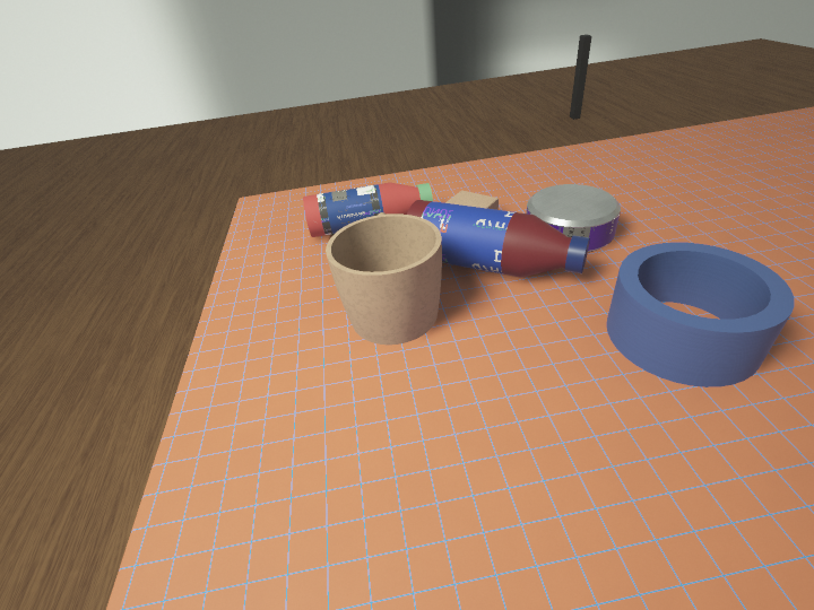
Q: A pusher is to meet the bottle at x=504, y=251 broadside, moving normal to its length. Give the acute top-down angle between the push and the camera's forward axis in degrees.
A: 27 deg
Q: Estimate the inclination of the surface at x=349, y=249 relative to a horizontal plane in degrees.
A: 87 deg
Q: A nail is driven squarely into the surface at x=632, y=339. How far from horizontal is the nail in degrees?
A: 0 deg
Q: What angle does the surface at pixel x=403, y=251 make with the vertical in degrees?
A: 5 deg
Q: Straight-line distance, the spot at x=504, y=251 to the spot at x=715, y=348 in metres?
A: 0.161 meters
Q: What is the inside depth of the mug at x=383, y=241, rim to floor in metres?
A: 0.066 meters
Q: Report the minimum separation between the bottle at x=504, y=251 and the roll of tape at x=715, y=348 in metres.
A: 0.031 meters
